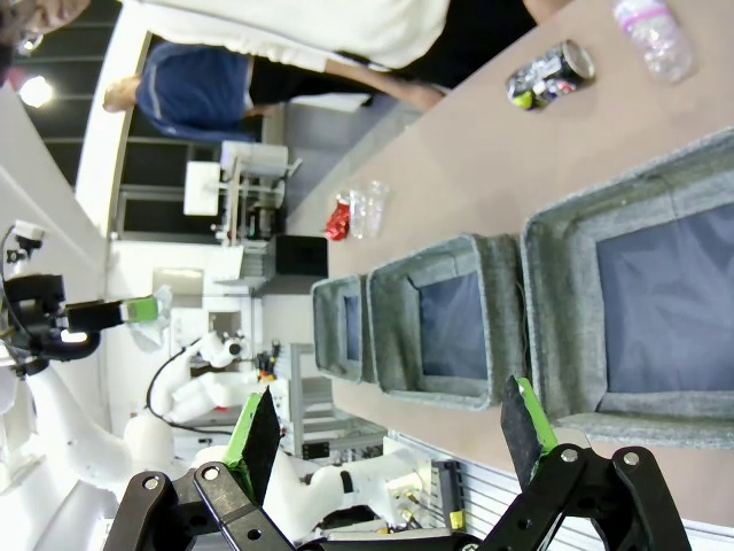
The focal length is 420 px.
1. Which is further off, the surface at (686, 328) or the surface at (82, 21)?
surface at (82, 21)
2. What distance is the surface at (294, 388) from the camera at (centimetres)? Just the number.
195.9
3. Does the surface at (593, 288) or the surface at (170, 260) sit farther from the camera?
surface at (170, 260)
